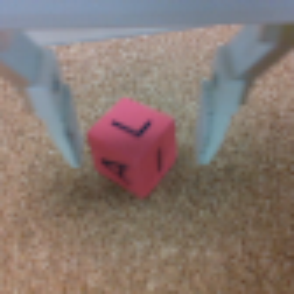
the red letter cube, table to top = 3.9 cm
